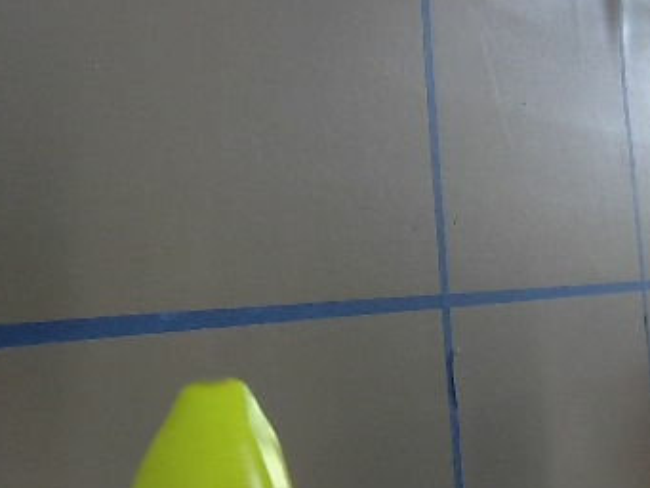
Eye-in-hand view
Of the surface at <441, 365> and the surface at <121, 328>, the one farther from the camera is the surface at <441, 365>.
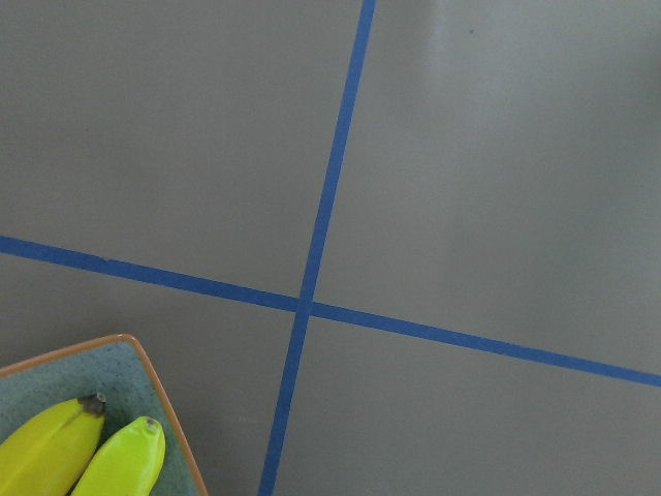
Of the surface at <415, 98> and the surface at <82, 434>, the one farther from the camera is the surface at <415, 98>.
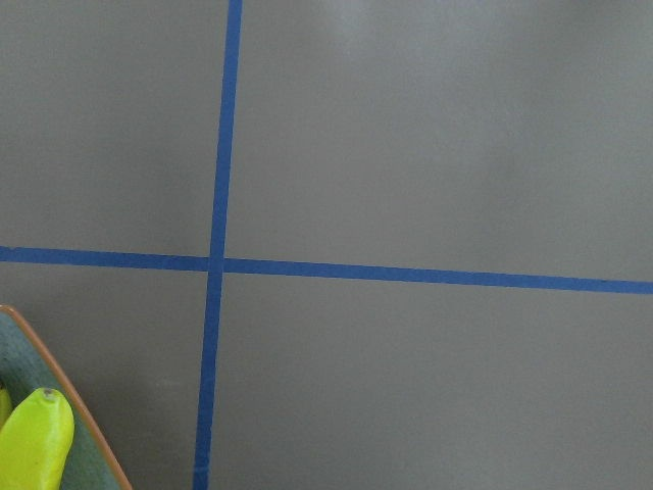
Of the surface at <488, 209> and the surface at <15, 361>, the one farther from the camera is the surface at <488, 209>.
